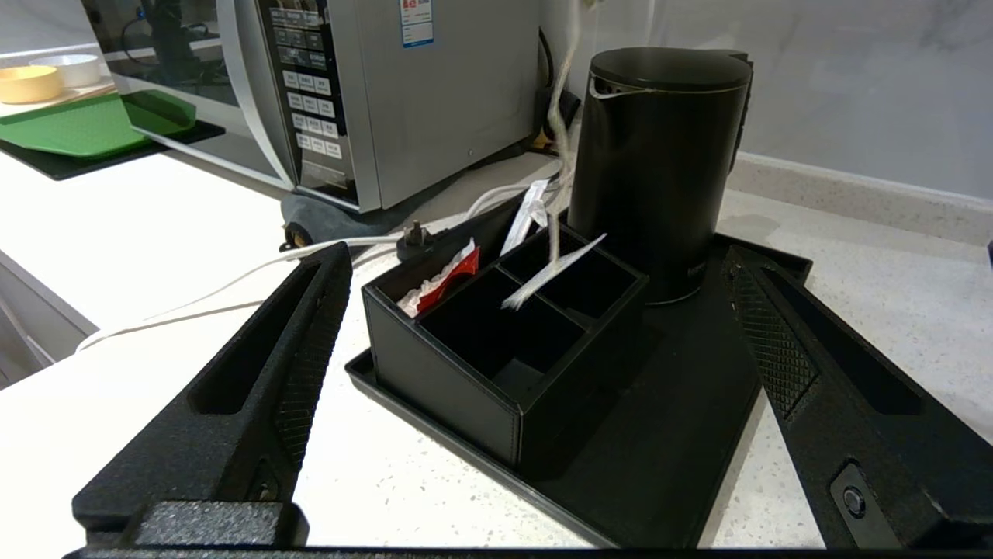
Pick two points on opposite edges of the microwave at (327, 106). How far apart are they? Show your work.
Actual size: about 59.8 cm
Edges: (125, 106), (533, 106)
Size in pixels = 533 - 125 = 408 px
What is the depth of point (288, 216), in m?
0.486
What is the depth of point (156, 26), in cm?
59.1
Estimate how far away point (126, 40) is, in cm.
65.4
